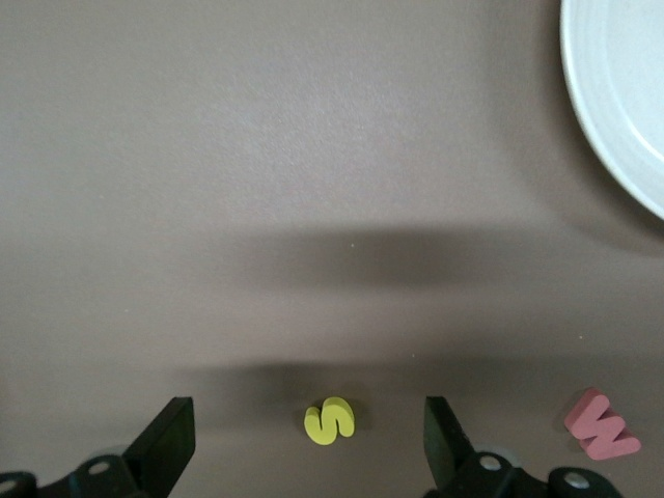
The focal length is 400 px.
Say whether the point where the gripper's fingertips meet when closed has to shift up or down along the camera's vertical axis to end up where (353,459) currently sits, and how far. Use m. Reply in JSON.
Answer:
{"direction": "down", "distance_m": 0.048}

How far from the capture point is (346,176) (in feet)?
0.632

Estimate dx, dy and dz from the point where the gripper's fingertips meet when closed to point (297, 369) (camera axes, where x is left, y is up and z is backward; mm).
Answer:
(10, 2, -45)

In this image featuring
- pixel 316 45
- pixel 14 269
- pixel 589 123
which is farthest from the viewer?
pixel 14 269

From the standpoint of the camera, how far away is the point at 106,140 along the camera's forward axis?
19.7 cm

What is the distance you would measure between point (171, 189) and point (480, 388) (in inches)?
7.31

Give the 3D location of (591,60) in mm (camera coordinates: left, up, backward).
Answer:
(-107, 80, -165)

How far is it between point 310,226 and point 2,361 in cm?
18.6

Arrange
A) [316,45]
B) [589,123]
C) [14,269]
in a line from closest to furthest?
1. [589,123]
2. [316,45]
3. [14,269]

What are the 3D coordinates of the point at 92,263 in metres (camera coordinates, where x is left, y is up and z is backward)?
(0.126, -0.005, -0.207)

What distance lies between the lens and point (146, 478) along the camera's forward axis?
0.375ft

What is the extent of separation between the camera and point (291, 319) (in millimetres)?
205

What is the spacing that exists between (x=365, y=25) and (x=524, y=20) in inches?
2.78

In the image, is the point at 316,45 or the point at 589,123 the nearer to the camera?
the point at 589,123

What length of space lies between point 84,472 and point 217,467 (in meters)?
0.135

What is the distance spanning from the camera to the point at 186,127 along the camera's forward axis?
193 mm

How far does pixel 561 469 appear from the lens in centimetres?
10.1

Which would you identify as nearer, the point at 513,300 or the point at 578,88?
the point at 578,88

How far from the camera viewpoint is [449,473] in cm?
11.6

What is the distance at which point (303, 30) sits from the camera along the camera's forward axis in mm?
183

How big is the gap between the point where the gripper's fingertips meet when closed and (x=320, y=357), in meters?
0.044

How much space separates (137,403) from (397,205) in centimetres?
17.5

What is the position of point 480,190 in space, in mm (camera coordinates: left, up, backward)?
(-69, 30, -190)

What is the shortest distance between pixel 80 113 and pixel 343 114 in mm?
129

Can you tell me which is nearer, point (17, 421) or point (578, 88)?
point (578, 88)

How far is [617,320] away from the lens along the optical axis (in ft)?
0.642

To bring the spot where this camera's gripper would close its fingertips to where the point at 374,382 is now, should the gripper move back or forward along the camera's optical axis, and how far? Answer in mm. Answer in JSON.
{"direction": "forward", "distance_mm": 44}
